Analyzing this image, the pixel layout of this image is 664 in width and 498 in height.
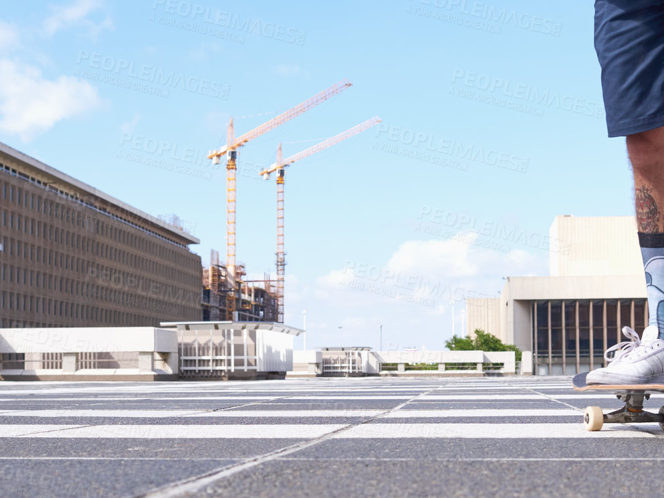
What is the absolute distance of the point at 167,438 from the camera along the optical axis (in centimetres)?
311

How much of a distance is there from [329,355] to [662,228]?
145 feet

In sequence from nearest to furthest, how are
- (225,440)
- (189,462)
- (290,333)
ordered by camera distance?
(189,462) < (225,440) < (290,333)

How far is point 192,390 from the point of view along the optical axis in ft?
35.8

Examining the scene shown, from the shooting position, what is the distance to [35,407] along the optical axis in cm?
592

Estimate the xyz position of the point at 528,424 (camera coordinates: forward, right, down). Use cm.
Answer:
(365, 84, 75)

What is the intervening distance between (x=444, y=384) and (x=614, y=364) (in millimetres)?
11542

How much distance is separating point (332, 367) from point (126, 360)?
18820mm

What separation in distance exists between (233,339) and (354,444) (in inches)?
1053

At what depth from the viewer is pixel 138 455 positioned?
248cm

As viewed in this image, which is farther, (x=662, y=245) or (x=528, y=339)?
(x=528, y=339)

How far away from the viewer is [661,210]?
3.48 meters

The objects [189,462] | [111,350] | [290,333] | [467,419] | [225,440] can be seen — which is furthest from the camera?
[290,333]

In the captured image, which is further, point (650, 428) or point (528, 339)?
point (528, 339)

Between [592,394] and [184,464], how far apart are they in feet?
20.9

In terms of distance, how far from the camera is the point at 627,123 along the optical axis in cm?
337

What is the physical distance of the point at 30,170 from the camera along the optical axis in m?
82.0

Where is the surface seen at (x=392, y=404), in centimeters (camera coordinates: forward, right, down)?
(590, 42, 107)

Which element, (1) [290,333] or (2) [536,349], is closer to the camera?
(1) [290,333]

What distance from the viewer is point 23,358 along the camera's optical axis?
30431 mm

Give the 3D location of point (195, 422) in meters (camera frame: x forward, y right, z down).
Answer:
(4.03, -0.62, 0.80)

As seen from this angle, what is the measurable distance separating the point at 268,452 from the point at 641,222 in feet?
6.26

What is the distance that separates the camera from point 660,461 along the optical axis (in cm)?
213
